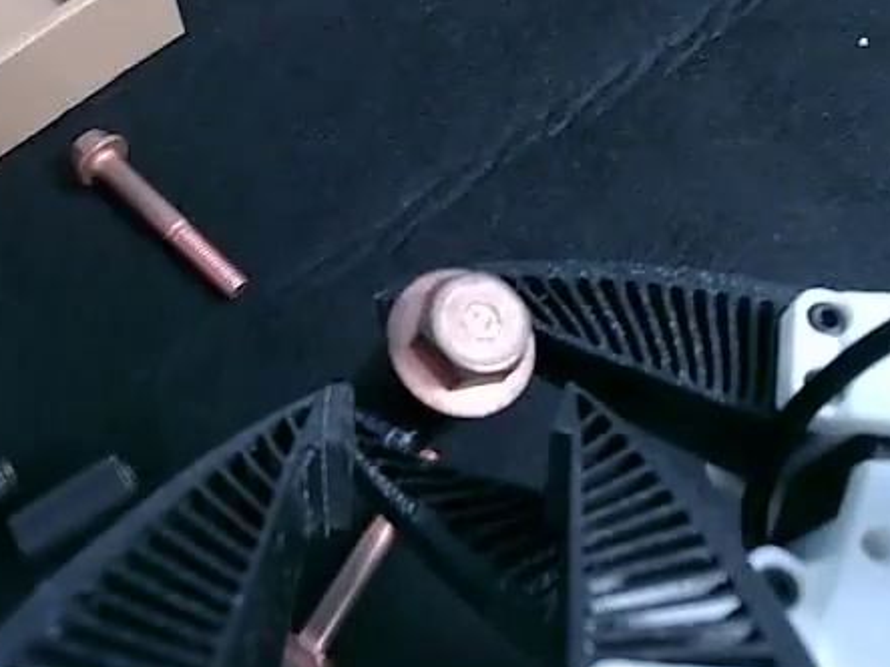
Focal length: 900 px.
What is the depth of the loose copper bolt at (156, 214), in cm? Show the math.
Actual span ≈ 7.5 cm
Edge pixels: (79, 137), (237, 295)
Span in the image = sqrt((237 - 79)^2 + (295 - 137)^2) = 223 px
Depth = focal length * actual span / span in the image = 900 * 7.5 / 223 = 30.3 cm
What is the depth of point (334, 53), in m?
0.338
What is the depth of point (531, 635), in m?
0.119
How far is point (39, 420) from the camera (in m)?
0.286
